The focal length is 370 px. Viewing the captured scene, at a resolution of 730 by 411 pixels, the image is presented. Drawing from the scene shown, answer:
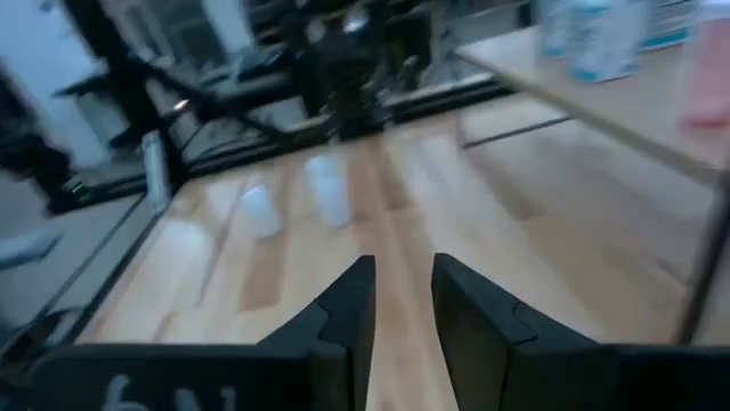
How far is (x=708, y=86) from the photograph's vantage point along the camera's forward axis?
19.6 centimetres

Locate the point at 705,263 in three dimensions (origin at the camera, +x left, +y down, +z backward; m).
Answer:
(-0.187, 0.031, -0.203)

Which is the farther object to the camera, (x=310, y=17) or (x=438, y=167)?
(x=438, y=167)

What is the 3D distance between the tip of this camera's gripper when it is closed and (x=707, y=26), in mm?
212

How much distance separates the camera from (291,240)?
489 millimetres

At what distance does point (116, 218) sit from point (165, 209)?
107 mm

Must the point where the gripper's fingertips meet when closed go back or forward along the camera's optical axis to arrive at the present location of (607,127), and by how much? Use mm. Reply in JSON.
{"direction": "forward", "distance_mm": 135}

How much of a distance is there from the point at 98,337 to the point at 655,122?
1.816ft

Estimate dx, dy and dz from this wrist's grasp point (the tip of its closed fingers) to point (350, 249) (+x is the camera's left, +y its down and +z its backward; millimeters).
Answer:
(31, 31, -331)

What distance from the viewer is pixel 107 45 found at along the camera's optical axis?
717mm

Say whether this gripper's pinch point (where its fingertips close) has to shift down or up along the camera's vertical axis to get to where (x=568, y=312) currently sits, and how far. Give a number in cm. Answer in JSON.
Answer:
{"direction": "down", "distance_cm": 6.6}

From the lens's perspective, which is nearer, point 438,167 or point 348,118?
point 438,167

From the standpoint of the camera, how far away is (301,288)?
0.401m

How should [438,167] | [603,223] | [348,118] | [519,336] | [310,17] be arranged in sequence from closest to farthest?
[519,336], [603,223], [310,17], [438,167], [348,118]

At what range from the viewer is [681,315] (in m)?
0.273

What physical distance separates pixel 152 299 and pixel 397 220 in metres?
0.317

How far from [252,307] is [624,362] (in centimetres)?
39.8

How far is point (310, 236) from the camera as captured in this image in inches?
19.10

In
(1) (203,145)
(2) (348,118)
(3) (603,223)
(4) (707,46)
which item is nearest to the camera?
(4) (707,46)

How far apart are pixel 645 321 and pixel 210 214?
23.11 inches

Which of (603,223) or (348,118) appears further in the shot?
(348,118)

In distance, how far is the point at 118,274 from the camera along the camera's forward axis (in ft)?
1.704

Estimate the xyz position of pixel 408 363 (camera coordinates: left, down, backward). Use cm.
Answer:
(-3.3, 12.4, -29.4)

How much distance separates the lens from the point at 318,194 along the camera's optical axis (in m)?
0.457

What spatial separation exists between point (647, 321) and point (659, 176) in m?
0.222

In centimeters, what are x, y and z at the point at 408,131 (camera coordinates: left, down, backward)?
(-7.8, -14.5, -70.7)

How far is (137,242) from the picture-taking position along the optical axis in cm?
59.0
